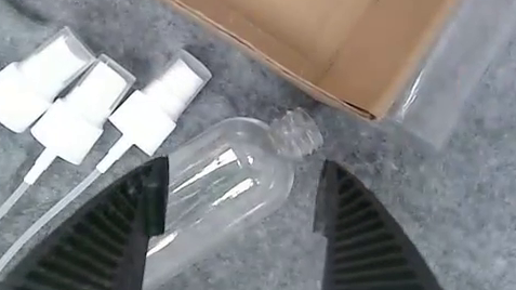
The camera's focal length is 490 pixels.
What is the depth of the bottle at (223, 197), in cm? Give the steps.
Actual size ~ 4.8 cm
Endpoints: (187, 142), (243, 228)
Apparent size = sqrt((243 - 187)**2 + (228 - 142)**2) = 103 px
Depth = focal length * actual size / apparent size = 490 * 4.8 / 103 = 22.8 cm
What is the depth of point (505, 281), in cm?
25.3
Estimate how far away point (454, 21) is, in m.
0.228
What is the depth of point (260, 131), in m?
0.219
